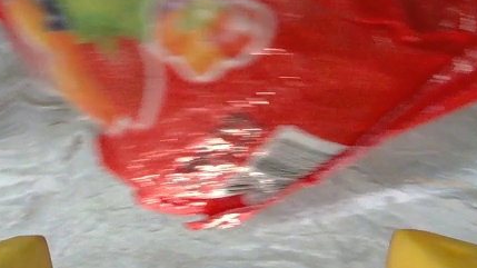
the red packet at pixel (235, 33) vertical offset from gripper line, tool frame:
4 cm up
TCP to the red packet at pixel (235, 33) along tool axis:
3 cm
